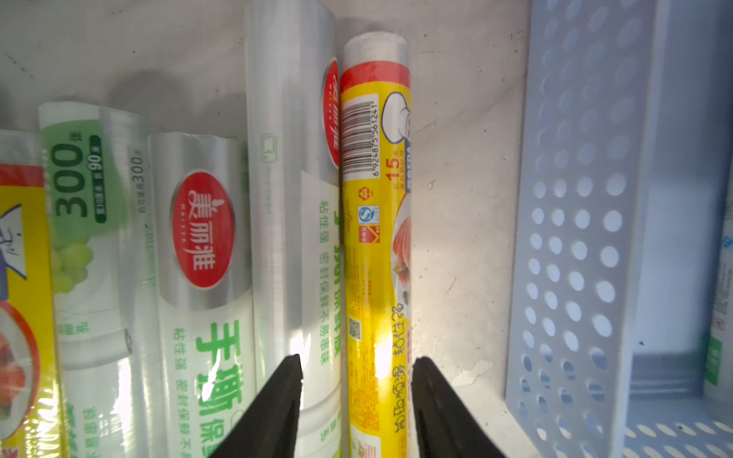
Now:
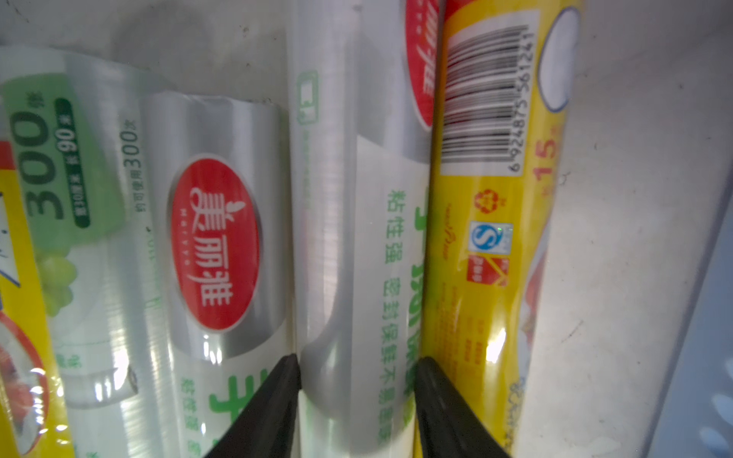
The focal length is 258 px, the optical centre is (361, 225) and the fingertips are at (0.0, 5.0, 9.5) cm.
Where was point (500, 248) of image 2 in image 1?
[374, 220]
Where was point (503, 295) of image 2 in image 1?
[379, 248]
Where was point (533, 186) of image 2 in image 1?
[387, 183]
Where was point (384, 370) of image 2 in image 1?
[322, 312]
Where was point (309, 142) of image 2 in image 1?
[270, 173]
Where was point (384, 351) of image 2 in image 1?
[322, 299]
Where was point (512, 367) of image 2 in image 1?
[391, 295]
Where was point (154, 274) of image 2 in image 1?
[148, 260]
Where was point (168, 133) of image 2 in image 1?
[173, 157]
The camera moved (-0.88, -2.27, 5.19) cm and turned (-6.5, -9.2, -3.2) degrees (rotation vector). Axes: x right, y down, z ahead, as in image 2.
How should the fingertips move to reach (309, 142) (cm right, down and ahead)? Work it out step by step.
In image 1: (270, 173)
Lens distortion: small, but non-square pixels can throw off triangulation
Depth by eye ≈ 7.5 cm
Right of the camera = (x - centre x) * depth / focal length = (309 - 361) * 7.5 / 258 = -1.5 cm
Down from the camera = (y - centre y) * depth / focal length = (142 - 225) * 7.5 / 258 = -2.4 cm
Offset = (right, down, depth) - fingertips = (-1.5, -2.4, 7.5) - (0.0, 5.0, 9.5) = (-1.5, -7.4, -2.0) cm
Between the fingers? no
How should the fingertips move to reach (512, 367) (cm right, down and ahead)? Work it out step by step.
In image 1: (391, 295)
Lens distortion: small
Without the rotation = (391, 295) rotated by (6.5, 9.2, 3.2) degrees = (430, 269)
Shift in y = 269 - 367 = -98 px
Pixels from centre = 269 - 225 = 44 px
Depth = (focal length * move down - pixels from centre * move ahead) / shift = (258 * (-2.27) - 44 * 5.19) / (-98) = (-585.66 - 228.36) / (-98) = -814.02 / (-98) = 8.3 cm
Right of the camera ≈ 4.9 cm
Down from the camera ≈ 4.3 cm
Offset = (right, down, depth) - fingertips = (4.9, 4.3, 8.3) - (0.0, 5.0, 9.5) = (4.9, -0.7, -1.2) cm
Between the fingers? maybe
